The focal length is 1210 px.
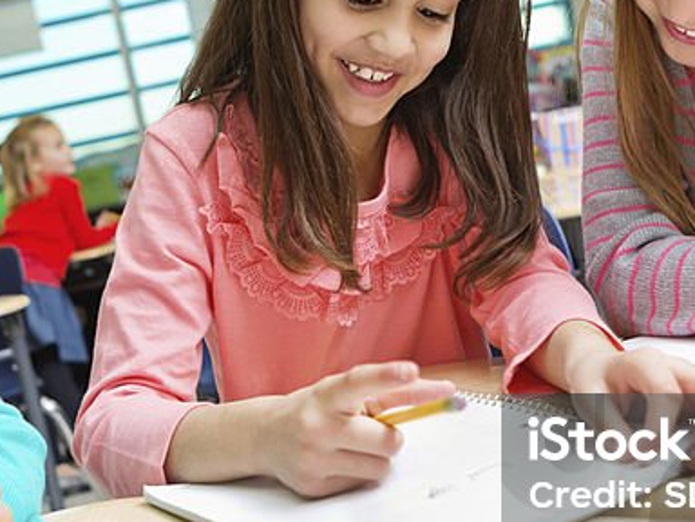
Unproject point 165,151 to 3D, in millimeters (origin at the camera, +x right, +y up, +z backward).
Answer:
(-177, 107, -1178)

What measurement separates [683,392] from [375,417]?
21 cm

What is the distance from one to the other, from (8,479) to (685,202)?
2.46 feet

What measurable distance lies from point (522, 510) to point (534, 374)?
37 cm

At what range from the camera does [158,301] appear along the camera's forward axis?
3.63 ft

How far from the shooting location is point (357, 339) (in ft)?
4.20

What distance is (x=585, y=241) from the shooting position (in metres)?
1.31

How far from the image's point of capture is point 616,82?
1.31 meters

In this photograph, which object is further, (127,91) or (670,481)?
(127,91)

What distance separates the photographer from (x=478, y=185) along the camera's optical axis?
1237mm

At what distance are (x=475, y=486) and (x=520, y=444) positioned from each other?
0.27ft

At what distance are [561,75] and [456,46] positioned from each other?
3301 mm

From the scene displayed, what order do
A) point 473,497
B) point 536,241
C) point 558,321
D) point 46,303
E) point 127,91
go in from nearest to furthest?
point 473,497 < point 558,321 < point 536,241 < point 46,303 < point 127,91

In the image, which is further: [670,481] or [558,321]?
[558,321]

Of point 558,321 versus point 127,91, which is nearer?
point 558,321

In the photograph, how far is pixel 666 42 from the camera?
1.21 m

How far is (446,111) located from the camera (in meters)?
1.25

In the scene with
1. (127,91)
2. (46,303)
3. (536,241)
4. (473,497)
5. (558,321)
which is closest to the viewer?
(473,497)

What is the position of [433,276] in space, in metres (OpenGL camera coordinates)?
(0.09, -0.02, -1.31)

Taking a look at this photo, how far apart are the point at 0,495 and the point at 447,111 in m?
0.66

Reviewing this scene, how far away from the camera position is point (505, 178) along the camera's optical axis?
49.1 inches

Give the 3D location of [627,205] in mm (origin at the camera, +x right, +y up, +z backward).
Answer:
(287, 57, -1256)

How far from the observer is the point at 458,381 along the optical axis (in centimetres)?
110
